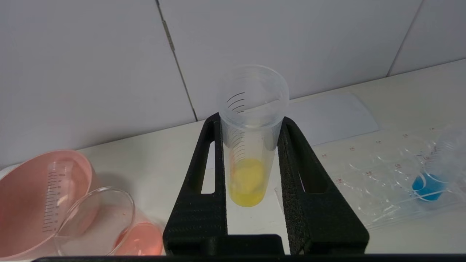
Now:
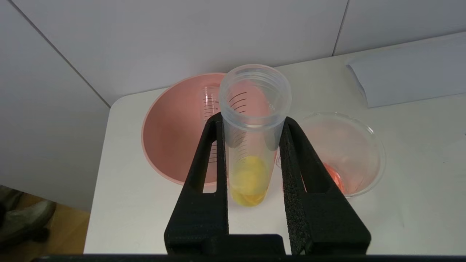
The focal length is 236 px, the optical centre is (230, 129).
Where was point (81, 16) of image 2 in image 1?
out of view
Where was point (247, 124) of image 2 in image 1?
moved
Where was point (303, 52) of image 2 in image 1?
[166, 121]
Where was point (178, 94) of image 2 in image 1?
[32, 169]
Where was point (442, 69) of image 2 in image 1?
hidden
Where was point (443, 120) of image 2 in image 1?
hidden
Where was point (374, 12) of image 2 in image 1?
[211, 89]
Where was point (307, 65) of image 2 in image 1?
[171, 131]
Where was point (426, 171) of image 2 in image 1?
[236, 226]
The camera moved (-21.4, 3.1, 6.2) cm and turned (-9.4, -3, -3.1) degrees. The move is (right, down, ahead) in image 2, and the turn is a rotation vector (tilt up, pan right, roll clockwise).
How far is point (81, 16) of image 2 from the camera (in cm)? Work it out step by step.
Match in image 1: out of view, so can't triangulate
Estimated depth ≈ 28.6 cm
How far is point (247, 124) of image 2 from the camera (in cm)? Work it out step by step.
Match in image 1: it moved, so can't triangulate
Estimated depth ≈ 10.5 cm
